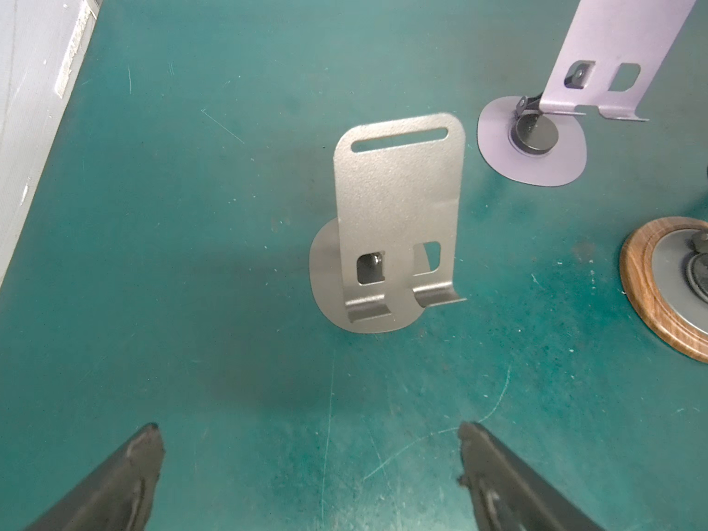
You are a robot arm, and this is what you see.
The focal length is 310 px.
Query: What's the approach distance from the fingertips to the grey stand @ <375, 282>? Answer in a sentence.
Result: To be level with the grey stand @ <375, 282>, the gripper must still advance 0.07 metres.
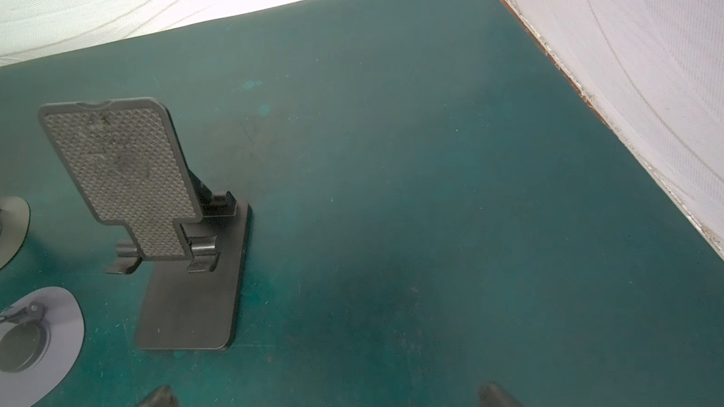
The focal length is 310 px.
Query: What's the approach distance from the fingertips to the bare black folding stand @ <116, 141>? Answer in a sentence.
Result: To be level with the bare black folding stand @ <116, 141>, the gripper must still advance 0.10 metres.
